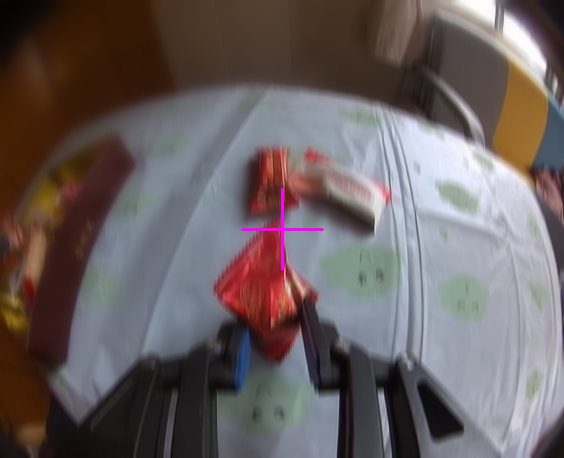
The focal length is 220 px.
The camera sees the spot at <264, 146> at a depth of 219mm.
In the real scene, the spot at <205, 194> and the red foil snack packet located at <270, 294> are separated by 133mm, point to point.
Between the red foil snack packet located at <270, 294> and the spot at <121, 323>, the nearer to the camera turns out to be the red foil snack packet located at <270, 294>.
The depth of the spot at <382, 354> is 121mm.
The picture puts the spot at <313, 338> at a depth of 79mm.
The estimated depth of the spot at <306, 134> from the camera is 227mm.
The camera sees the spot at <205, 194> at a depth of 192mm.
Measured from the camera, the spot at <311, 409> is 108mm away.
